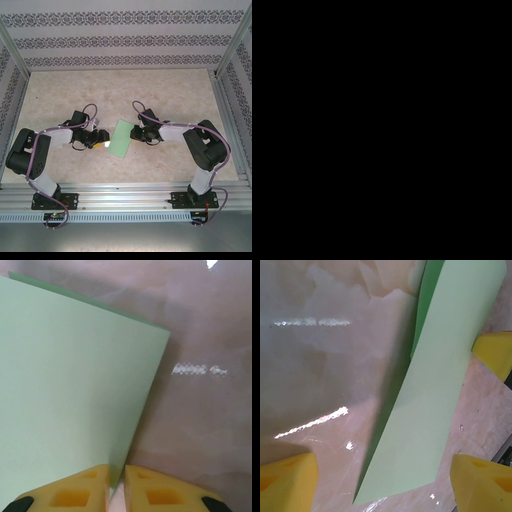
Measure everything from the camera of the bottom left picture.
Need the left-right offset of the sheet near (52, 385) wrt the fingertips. 1.3 inches to the left.
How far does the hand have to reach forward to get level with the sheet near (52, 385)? About 1.1 inches.
